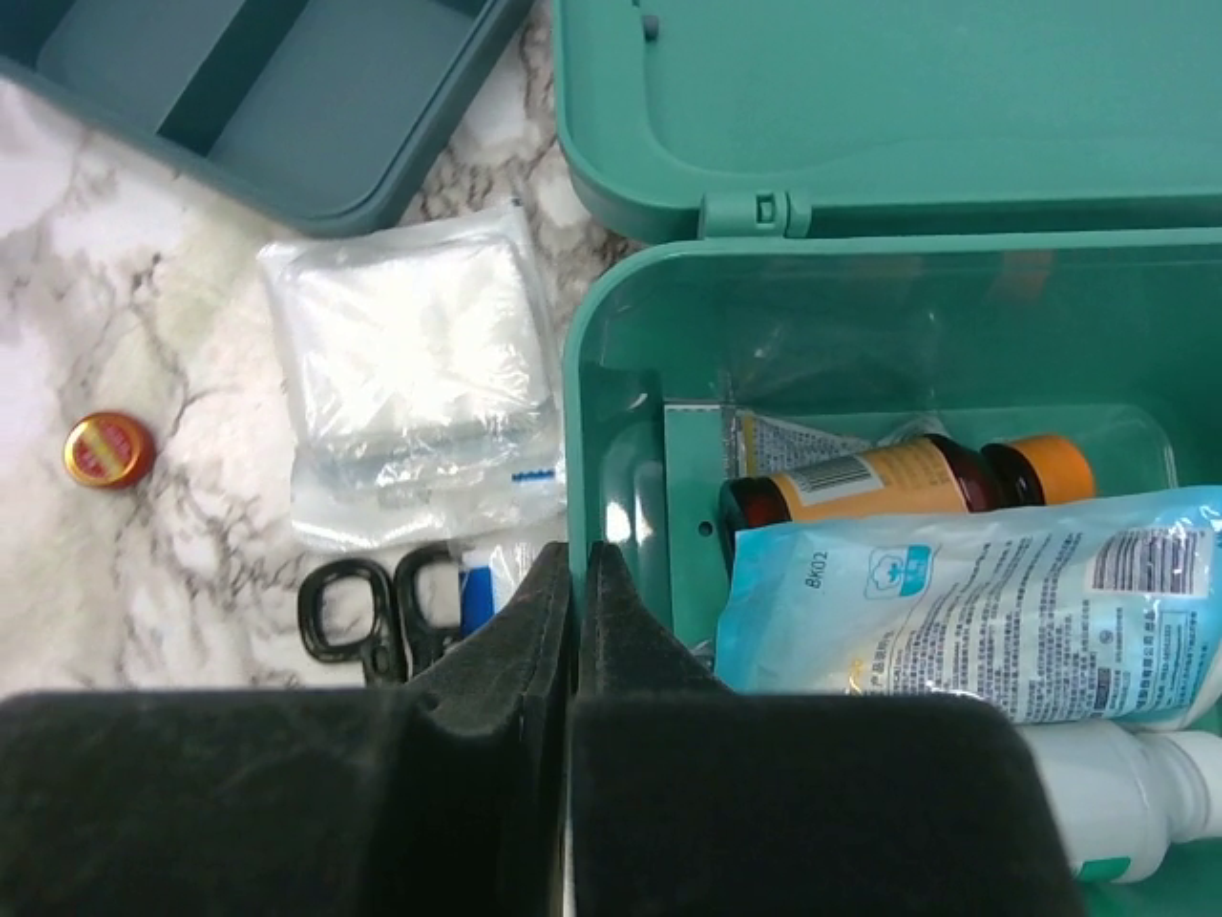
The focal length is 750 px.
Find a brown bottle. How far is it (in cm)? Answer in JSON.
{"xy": [930, 472], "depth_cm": 19.4}
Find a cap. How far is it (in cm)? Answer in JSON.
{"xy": [107, 449], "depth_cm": 24.1}
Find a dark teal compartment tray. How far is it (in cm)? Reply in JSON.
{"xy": [316, 109], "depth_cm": 26.8}
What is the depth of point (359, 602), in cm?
24.4
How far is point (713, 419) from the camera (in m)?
0.217
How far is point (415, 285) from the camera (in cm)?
24.2
